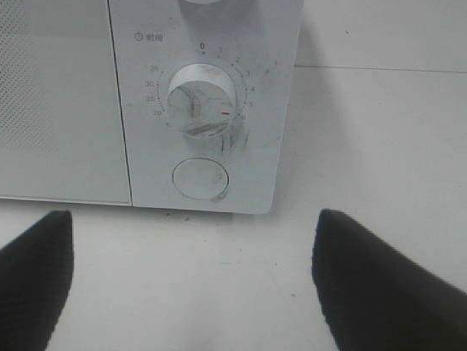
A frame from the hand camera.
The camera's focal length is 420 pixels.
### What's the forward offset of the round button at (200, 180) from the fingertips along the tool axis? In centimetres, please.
13.9

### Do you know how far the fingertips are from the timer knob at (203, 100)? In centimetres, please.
10.5

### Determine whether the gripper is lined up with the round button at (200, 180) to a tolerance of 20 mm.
no

